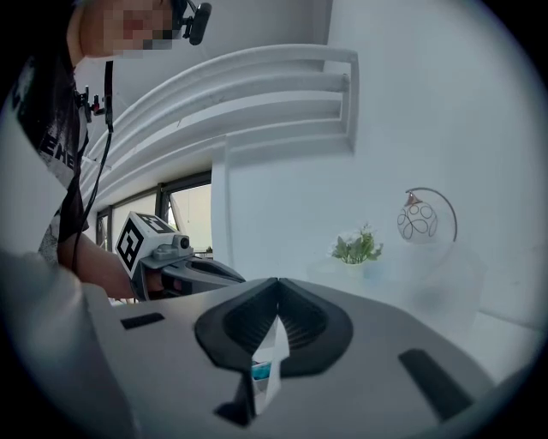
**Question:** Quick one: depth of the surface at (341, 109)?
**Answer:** From where the picture was taken, the surface at (341, 109) is about 78.9 centimetres away.

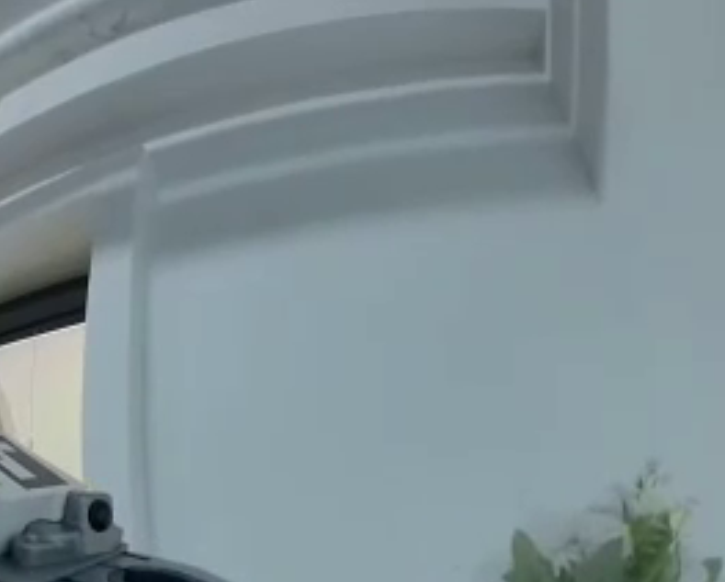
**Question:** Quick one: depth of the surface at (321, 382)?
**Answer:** From where the picture was taken, the surface at (321, 382) is about 69.5 centimetres away.

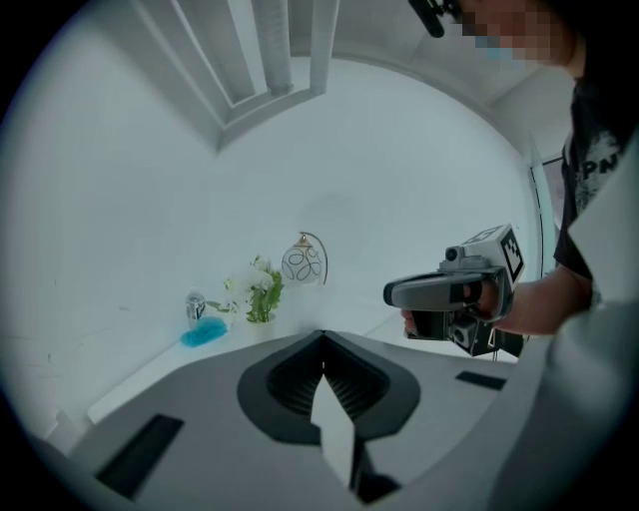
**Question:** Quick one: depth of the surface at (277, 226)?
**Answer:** From where the picture was taken, the surface at (277, 226) is about 60.2 centimetres away.

